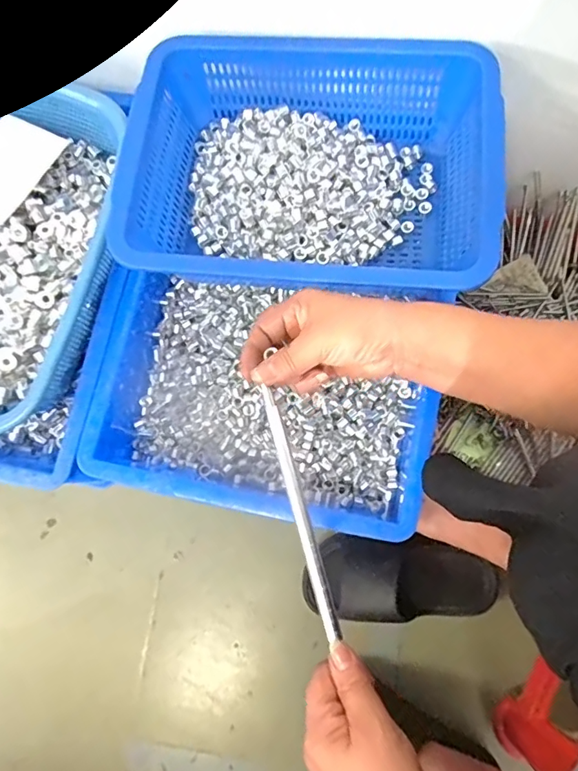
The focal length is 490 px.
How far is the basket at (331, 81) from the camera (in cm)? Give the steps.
Opposite edges: (119, 152), (505, 175)
Physical size ≈ 35.1 cm
Size in the image = √((505 − 119)² + (175 − 152)²) = 387 px
Depth = focal length × physical size / size in the image = 490 × 35.1 / 387 = 44.4 cm
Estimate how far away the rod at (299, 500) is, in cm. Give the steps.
Opposite edges: (265, 385), (336, 645)
Physical size ≈ 20.0 cm
Size in the image = √((336 − 265)² + (645 − 385)²) = 270 px
Depth = focal length × physical size / size in the image = 490 × 20.0 / 270 = 36.3 cm
